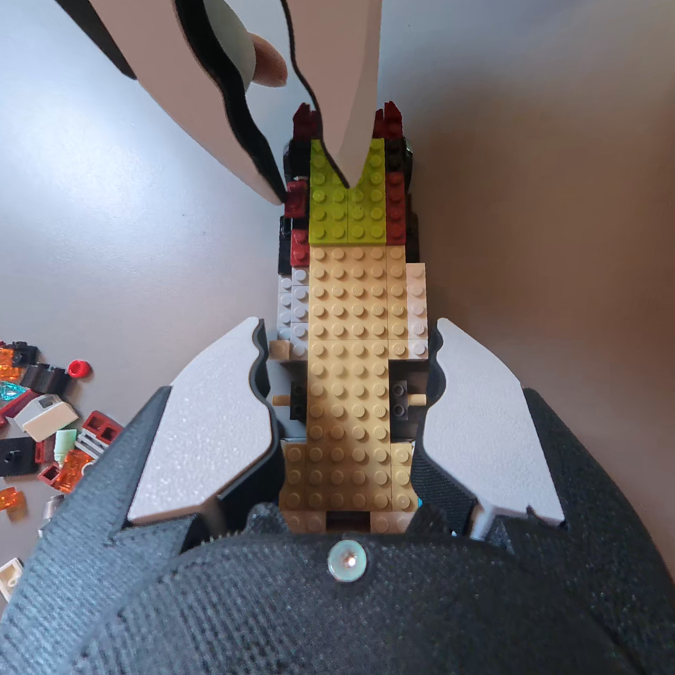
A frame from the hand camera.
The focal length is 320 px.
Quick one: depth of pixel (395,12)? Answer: approx. 18.0 centimeters
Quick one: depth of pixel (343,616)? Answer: approx. 4.4 centimeters
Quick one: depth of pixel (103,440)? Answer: approx. 14.3 centimeters
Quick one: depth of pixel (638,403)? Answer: approx. 13.5 centimeters
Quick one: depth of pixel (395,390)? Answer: approx. 13.1 centimeters
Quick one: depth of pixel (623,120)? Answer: approx. 15.9 centimeters
